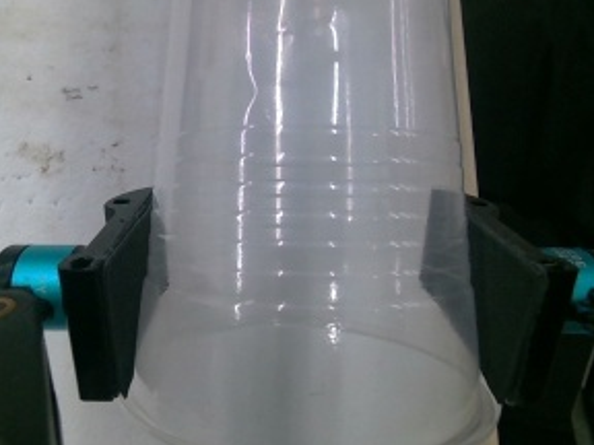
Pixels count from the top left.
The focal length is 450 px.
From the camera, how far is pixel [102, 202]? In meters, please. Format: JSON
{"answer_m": 0.18}
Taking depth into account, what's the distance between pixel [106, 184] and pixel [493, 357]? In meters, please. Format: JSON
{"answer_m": 0.16}
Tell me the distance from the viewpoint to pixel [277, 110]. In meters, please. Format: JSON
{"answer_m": 0.09}
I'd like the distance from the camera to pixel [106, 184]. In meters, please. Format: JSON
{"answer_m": 0.19}
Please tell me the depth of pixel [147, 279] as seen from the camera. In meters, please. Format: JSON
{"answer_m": 0.09}
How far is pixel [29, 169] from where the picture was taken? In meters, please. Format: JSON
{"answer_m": 0.18}
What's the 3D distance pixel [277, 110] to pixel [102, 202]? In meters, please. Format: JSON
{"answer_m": 0.13}
